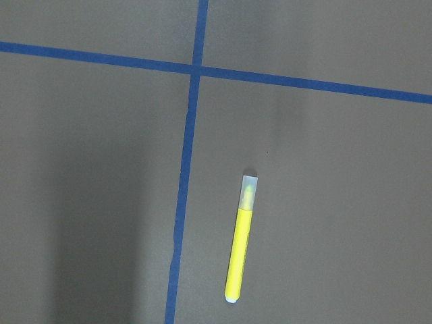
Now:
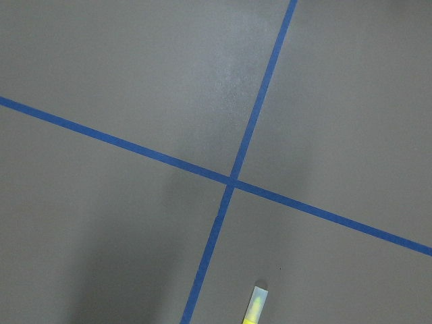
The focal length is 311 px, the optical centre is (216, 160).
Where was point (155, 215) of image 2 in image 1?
[119, 126]
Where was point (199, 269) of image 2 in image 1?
[181, 171]
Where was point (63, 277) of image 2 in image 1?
[41, 210]
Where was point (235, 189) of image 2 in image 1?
[201, 77]
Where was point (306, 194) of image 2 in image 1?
[283, 66]
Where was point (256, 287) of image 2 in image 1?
[245, 177]
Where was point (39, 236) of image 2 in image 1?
[1, 176]
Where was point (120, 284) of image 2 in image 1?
[102, 204]
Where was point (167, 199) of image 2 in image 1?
[127, 106]
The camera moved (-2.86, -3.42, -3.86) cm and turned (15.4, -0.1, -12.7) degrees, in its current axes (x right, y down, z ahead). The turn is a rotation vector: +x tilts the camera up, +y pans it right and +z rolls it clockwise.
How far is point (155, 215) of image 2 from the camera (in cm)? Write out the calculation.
In image 1: (119, 126)
Lens distortion: small
Without the rotation = (119, 126) rotated by (-15.4, 0.1, 12.7) degrees = (120, 189)
Parallax in x = 120 - 155 = -35 px
Pixels from centre = 120 - 216 = -96 px
Depth = (focal length · move right - pixels from centre · move ahead) / parallax = (311 · (-2.86) - (-96) · (-3.86)) / (-35) = (-889.46 - 370.56) / (-35) = -1260.02 / (-35) = 36.0 cm
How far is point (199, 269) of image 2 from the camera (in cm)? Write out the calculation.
In image 1: (181, 171)
Lens distortion: small
Without the rotation = (181, 171) rotated by (-15.4, 0.1, 12.7) degrees = (169, 248)
Parallax in x = 169 - 199 = -30 px
Pixels from centre = 169 - 216 = -47 px
Depth = (focal length · move right - pixels from centre · move ahead) / parallax = (311 · (-2.86) - (-47) · (-3.86)) / (-30) = (-889.46 - 181.42) / (-30) = -1070.88 / (-30) = 35.7 cm
